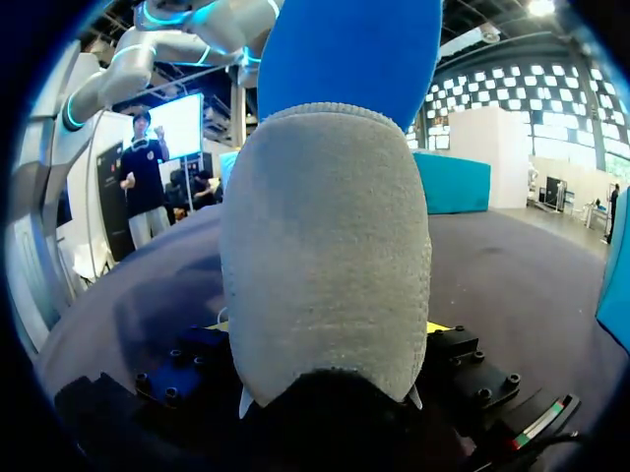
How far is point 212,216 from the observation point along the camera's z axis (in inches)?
22.27

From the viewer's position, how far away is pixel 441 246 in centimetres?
26.6

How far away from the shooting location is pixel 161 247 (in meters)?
0.33

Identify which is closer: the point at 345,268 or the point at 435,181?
the point at 345,268

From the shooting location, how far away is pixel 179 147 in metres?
1.45

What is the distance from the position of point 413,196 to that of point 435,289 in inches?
5.84

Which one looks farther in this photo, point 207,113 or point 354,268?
point 207,113

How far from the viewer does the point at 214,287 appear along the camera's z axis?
0.643ft

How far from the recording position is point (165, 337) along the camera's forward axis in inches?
4.65

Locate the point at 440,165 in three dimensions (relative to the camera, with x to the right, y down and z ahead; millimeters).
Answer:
(250, -170, 393)

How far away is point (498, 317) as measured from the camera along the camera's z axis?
121 mm

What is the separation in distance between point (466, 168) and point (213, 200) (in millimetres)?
3804

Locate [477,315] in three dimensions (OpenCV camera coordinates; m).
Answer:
(0.123, 0.061, 0.130)

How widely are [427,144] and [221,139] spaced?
6.23 meters

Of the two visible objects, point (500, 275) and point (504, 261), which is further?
point (504, 261)

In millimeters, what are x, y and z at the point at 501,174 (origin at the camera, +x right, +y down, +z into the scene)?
(3839, -1490, 3227)

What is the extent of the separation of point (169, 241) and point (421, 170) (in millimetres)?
573

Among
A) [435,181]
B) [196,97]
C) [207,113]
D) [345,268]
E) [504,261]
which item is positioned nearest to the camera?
[345,268]

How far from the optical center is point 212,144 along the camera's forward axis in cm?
443.0

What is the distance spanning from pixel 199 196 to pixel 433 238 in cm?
352.2

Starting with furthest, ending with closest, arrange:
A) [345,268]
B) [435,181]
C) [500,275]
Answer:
[435,181] > [500,275] > [345,268]

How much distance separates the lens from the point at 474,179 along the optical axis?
16.87 inches

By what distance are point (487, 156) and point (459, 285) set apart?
17.233 feet
